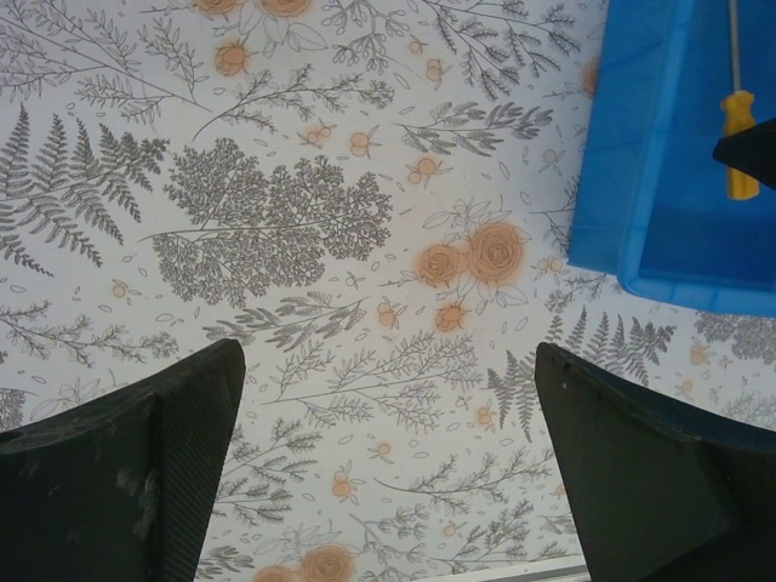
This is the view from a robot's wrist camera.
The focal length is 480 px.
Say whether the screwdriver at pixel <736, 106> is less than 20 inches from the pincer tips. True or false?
True

